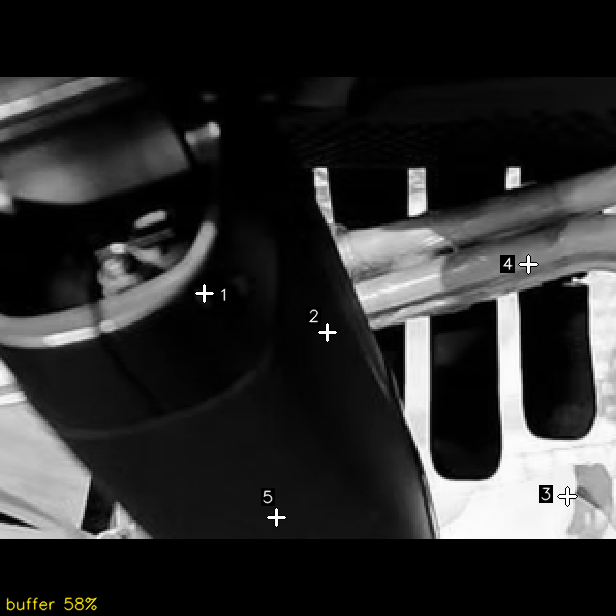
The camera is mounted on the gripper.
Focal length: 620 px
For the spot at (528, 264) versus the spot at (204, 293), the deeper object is the spot at (528, 264).
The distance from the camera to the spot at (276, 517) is 72 mm.
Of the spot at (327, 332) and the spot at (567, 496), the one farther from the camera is the spot at (567, 496).
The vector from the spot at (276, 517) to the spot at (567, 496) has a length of 332 mm.
